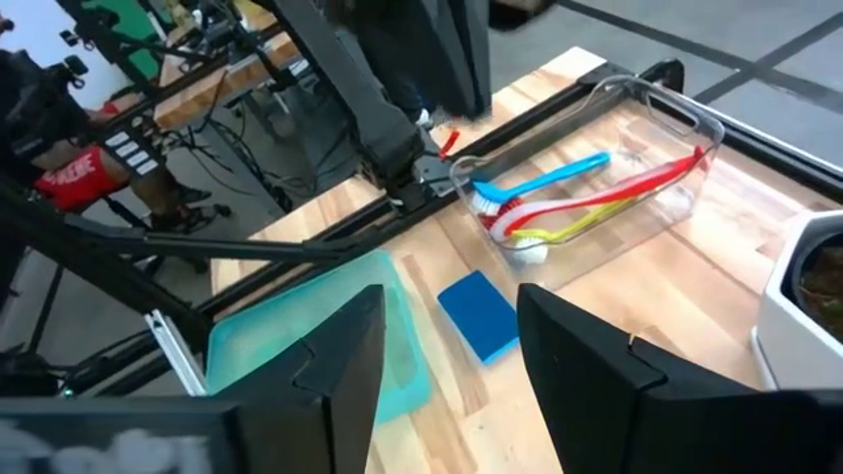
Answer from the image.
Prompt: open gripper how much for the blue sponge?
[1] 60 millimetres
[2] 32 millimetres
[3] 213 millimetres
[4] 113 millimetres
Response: 1

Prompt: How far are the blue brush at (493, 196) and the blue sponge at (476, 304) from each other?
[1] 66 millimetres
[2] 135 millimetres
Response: 2

